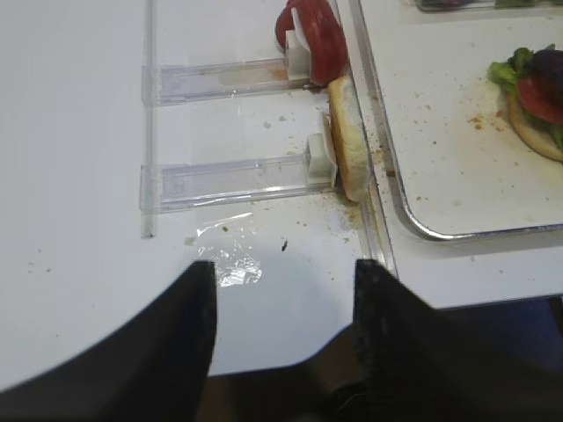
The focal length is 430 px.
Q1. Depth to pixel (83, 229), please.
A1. Roughly 335 mm from the viewpoint.

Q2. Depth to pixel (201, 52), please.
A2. Roughly 405 mm from the viewpoint.

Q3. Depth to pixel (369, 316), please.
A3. Roughly 102 mm from the viewpoint.

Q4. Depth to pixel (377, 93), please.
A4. Roughly 371 mm from the viewpoint.

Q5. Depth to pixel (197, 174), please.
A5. Roughly 354 mm from the viewpoint.

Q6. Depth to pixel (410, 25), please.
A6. Roughly 412 mm from the viewpoint.

